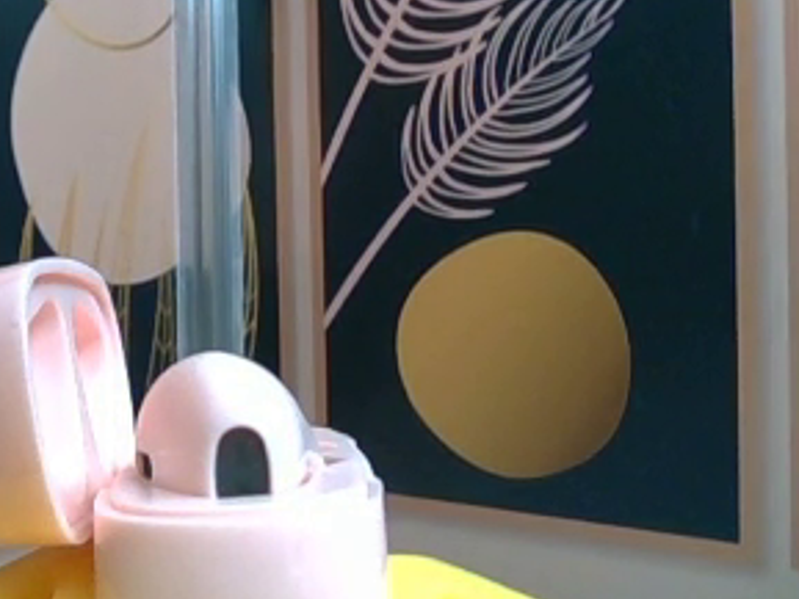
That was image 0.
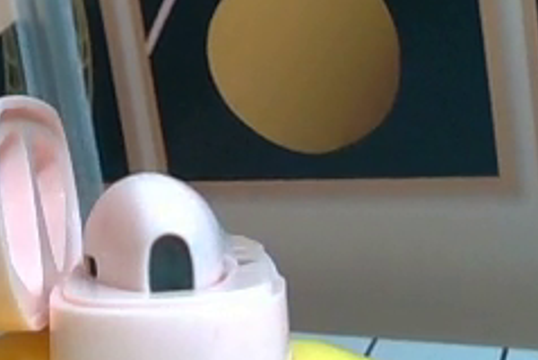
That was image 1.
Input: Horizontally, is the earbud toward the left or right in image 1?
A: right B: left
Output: B
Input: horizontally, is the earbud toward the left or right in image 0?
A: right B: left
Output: B
